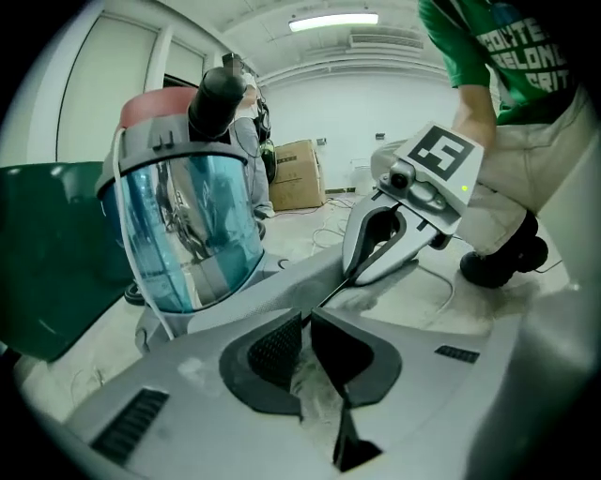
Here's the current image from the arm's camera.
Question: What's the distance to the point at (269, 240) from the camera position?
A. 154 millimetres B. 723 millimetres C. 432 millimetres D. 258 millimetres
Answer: B

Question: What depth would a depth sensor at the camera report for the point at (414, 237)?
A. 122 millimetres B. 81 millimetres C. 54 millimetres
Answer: A

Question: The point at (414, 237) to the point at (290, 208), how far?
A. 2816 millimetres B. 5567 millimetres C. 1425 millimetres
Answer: C

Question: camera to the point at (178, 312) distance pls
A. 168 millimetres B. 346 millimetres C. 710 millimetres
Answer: A

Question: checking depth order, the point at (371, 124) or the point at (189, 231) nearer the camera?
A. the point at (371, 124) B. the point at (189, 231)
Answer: B

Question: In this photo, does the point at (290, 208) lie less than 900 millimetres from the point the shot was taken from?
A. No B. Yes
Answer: A

